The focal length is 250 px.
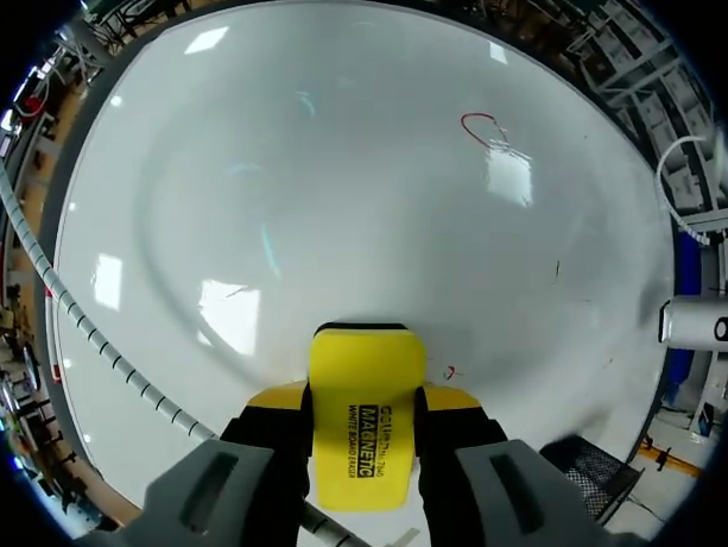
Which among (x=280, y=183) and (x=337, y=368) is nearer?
(x=337, y=368)

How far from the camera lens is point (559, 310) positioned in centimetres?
13.5

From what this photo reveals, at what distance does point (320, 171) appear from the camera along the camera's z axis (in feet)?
0.408

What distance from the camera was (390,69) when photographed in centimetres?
13.1

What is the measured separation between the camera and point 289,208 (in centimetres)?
12.2

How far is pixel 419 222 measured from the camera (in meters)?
0.128

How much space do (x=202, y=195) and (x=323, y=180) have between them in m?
0.072

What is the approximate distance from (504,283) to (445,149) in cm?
8.7

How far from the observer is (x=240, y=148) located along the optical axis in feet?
0.396

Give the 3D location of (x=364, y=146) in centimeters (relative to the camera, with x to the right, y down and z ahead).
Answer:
(0.0, -7.0, 12.7)

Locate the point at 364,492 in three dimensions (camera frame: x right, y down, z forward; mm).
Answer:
(0, 105, 85)

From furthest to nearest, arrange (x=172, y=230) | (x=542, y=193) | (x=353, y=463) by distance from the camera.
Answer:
1. (x=542, y=193)
2. (x=172, y=230)
3. (x=353, y=463)

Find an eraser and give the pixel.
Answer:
(365, 414)

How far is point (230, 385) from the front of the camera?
0.377ft

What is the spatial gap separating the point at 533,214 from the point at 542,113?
0.109 m

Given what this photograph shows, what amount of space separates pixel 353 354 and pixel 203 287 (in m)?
0.089

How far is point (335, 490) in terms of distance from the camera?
0.085m

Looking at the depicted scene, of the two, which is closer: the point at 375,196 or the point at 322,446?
the point at 322,446
